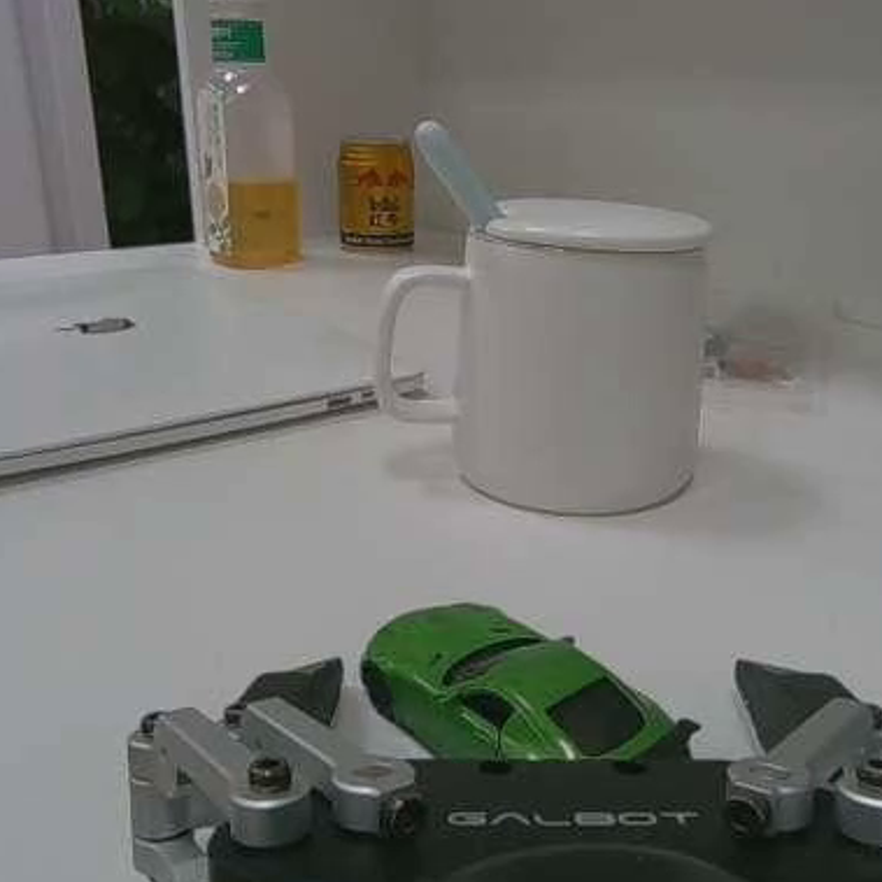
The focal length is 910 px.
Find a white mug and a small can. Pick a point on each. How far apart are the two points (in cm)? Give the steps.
White mug: pixel (578, 350), depth: about 29.4 cm
Small can: pixel (375, 194), depth: about 74.3 cm
Difference across the image: about 22.6 cm
Depth difference = 74.3 - 29.4 = 44.9 cm
Distance = sqrt(difference across the image^2 + depth difference^2) = sqrt(22.6^2 + 44.9^2) = 50.3 cm
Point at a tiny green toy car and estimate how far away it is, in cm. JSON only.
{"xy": [513, 690], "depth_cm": 18.5}
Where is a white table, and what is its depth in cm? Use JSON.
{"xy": [43, 606], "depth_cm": 25.0}
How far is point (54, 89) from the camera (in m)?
1.905
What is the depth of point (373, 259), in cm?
74.6
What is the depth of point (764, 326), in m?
0.510
